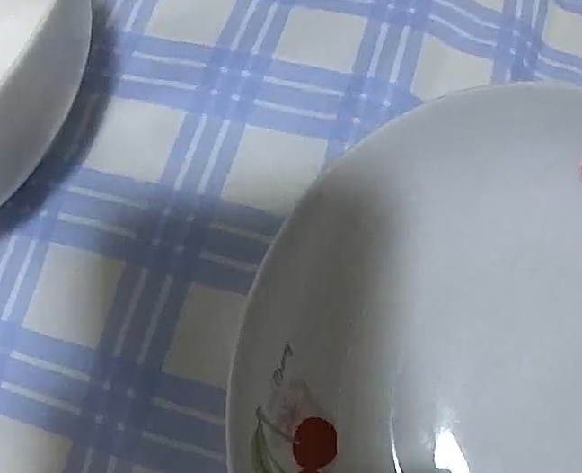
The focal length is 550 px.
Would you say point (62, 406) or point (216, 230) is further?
point (216, 230)

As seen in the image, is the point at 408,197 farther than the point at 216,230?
No

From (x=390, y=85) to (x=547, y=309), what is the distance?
9.5 centimetres

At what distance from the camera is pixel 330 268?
141 millimetres

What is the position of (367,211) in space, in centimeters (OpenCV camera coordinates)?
(2.0, -0.7, 14.4)

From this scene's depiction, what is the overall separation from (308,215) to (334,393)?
0.153 feet

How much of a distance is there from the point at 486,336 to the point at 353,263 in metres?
0.046

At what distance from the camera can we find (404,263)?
150 mm

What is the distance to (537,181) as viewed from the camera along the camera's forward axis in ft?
0.512

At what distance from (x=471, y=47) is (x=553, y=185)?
7.6 centimetres

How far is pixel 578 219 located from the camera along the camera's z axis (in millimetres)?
156

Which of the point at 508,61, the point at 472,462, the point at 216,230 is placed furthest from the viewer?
the point at 508,61

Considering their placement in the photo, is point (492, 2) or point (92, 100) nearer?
point (92, 100)

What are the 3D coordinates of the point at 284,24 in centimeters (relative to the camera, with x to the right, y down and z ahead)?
(-0.3, -8.2, 20.3)

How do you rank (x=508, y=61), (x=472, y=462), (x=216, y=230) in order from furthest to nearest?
(x=508, y=61) > (x=216, y=230) > (x=472, y=462)

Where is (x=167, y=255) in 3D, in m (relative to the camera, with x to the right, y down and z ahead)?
(-0.038, 0.005, 0.171)

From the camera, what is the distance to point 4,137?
0.126 meters

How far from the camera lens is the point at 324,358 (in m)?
0.140

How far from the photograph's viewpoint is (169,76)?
194 mm

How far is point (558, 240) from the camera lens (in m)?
0.156

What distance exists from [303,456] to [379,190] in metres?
0.071

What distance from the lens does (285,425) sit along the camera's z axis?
127mm

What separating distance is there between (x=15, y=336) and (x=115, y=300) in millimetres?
35
